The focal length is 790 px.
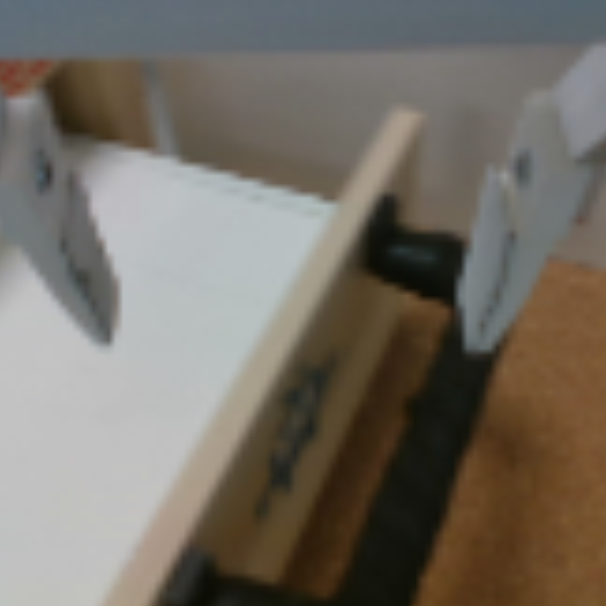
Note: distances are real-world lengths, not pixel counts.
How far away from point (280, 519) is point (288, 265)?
13.9cm

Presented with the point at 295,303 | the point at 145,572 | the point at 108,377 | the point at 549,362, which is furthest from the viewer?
the point at 549,362

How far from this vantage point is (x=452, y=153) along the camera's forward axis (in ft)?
1.726

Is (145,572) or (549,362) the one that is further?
(549,362)

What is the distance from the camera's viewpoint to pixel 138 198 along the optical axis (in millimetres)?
496

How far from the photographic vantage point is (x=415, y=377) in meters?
0.524

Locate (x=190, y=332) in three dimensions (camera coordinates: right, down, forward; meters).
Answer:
(-0.060, 0.016, 0.425)

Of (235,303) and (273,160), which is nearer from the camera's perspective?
(235,303)

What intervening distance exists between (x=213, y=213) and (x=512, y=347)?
0.221m

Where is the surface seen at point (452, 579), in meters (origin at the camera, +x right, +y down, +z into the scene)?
(0.084, 0.156, 0.442)

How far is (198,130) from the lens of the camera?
23.73 inches

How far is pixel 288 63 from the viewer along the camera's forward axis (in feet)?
1.694

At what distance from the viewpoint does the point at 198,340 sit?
42.1cm

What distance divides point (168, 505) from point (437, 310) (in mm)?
310

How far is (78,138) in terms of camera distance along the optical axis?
1.756 feet

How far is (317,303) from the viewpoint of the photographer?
0.347 m

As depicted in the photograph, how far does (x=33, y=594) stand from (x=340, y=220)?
21.3 centimetres

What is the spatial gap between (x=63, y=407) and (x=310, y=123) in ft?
0.871

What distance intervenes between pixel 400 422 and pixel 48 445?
220mm

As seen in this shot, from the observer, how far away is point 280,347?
330 millimetres

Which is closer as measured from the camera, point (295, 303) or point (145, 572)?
point (145, 572)

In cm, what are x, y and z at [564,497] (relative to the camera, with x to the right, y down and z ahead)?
(15.5, 11.6, 46.7)

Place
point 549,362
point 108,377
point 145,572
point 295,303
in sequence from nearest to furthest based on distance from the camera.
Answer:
point 145,572, point 295,303, point 108,377, point 549,362
